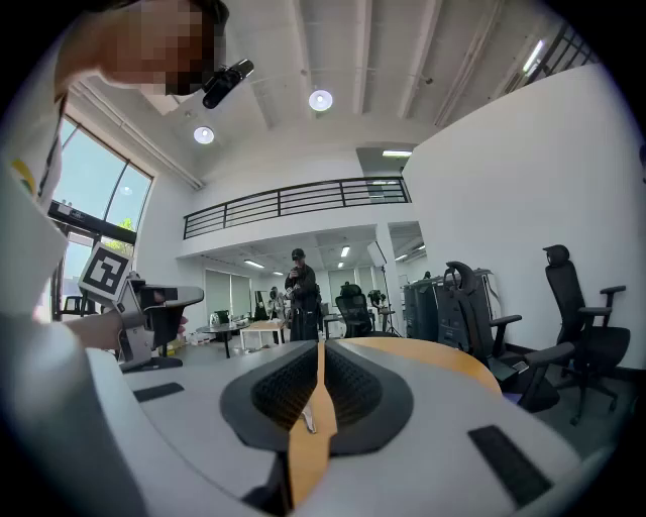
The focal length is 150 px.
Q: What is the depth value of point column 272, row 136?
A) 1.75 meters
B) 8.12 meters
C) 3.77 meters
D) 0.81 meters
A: C)
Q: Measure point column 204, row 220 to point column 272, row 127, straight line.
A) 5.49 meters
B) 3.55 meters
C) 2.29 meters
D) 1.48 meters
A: B)
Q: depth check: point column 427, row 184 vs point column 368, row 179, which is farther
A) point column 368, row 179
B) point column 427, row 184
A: A)
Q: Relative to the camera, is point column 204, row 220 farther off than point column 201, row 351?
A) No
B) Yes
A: B)
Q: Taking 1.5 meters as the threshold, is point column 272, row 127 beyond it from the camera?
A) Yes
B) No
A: A)
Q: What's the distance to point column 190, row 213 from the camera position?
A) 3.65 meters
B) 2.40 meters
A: A)
